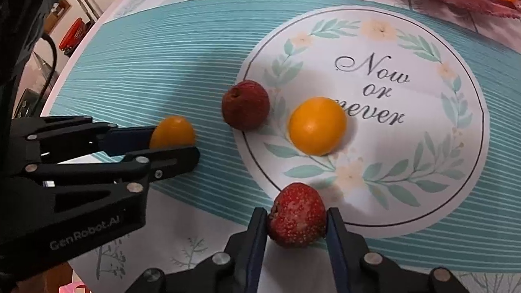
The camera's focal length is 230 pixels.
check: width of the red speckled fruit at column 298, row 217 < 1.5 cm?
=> No.
